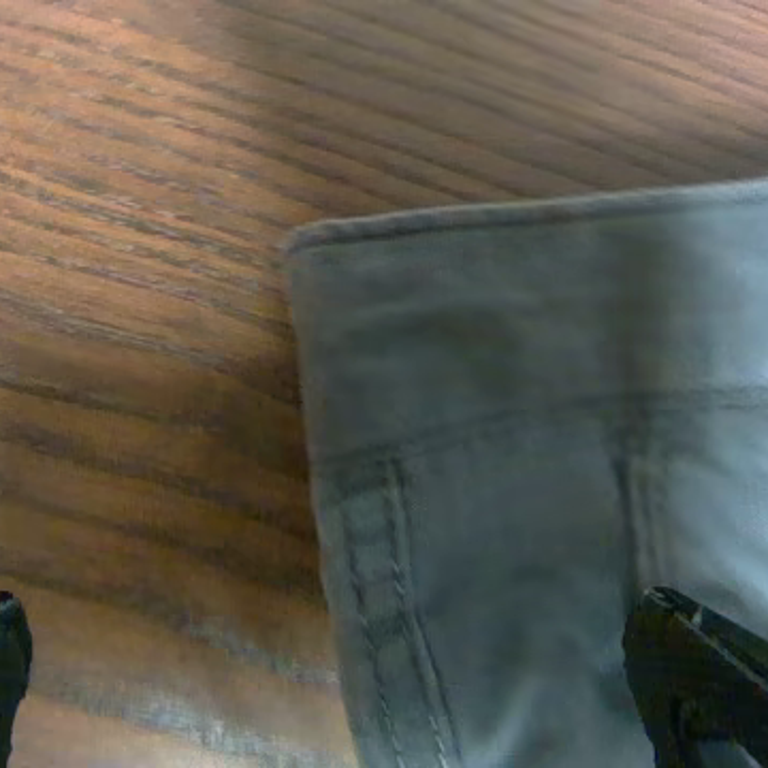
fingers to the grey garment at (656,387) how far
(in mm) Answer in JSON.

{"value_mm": 84}

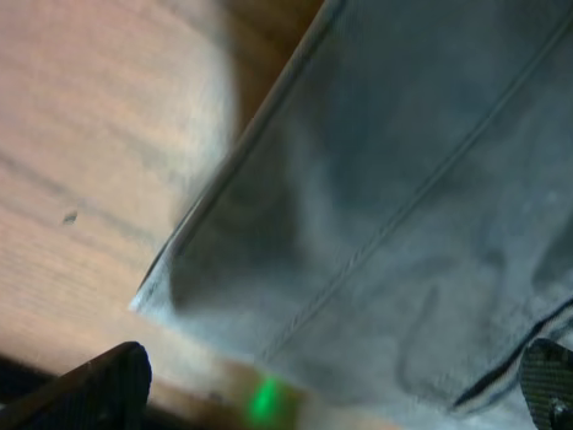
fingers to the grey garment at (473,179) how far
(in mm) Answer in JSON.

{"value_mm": 54}

